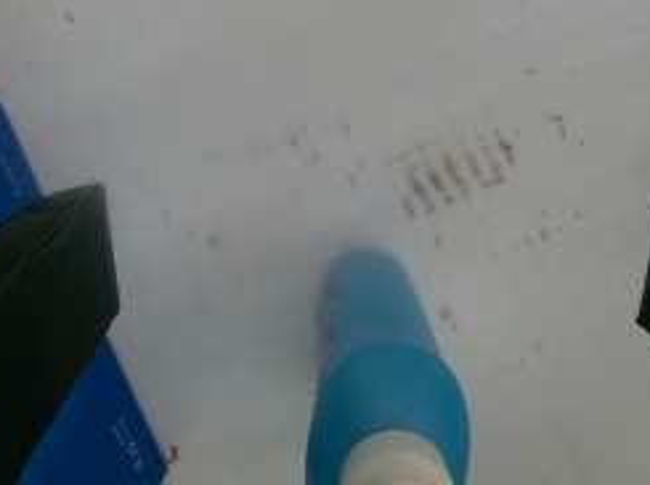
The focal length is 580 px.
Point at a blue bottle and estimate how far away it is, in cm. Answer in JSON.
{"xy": [391, 425], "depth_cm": 17.0}
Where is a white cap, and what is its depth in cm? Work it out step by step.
Pixel: (393, 459)
Opposite edges: (348, 457), (441, 457)
Span in the image = 441 − 348 = 93 px
Actual span ≈ 2.6 cm
Distance from the camera = focal length × actual span / span in the image = 580 × 2.6 / 93 = 16.2 cm
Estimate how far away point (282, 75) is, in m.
0.34
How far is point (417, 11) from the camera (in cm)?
33.2
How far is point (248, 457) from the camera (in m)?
0.35
